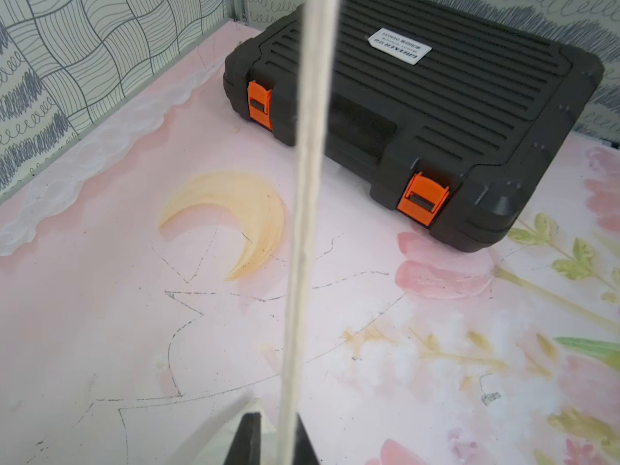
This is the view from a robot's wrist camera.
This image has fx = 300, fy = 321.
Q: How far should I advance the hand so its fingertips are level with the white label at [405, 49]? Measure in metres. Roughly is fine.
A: 0.37 metres
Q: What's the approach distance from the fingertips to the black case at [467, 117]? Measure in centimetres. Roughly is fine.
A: 27 centimetres
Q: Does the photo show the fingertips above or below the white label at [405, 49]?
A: Below
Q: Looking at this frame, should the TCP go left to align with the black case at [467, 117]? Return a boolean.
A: False
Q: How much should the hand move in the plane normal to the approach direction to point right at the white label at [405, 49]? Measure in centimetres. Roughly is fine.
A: Right by 16 centimetres, up by 14 centimetres
